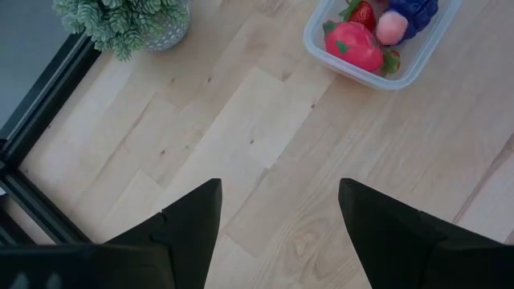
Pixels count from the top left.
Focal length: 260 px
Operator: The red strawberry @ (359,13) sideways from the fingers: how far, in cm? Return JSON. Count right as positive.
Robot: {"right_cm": 10.1}
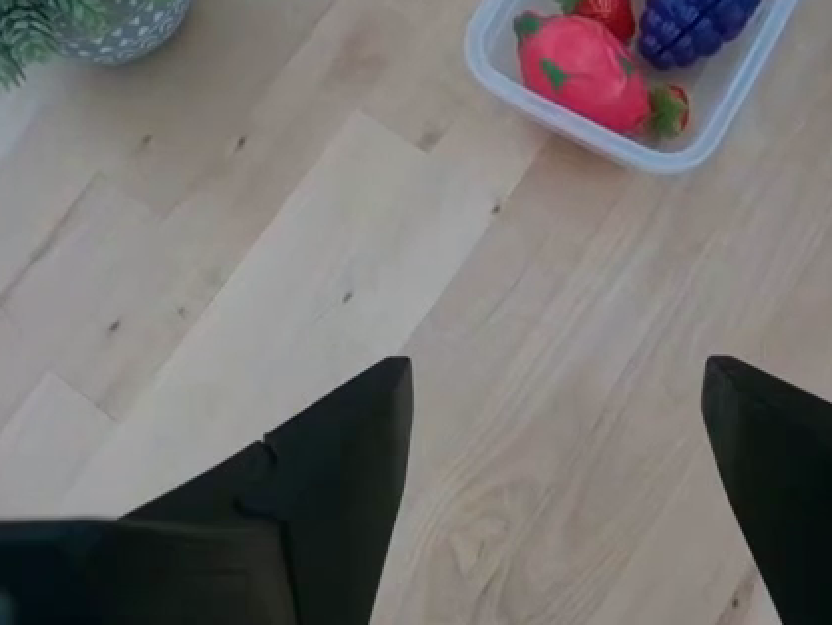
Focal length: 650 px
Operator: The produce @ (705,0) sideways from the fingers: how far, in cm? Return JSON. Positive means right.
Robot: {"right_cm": 8.0}
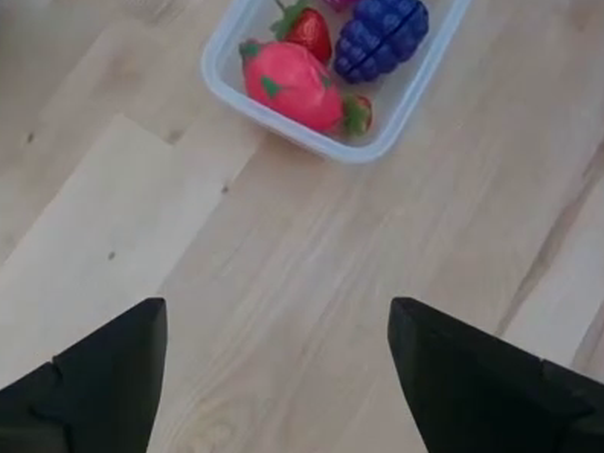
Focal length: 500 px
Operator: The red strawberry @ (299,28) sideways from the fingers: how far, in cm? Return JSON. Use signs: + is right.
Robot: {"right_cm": 2.8}
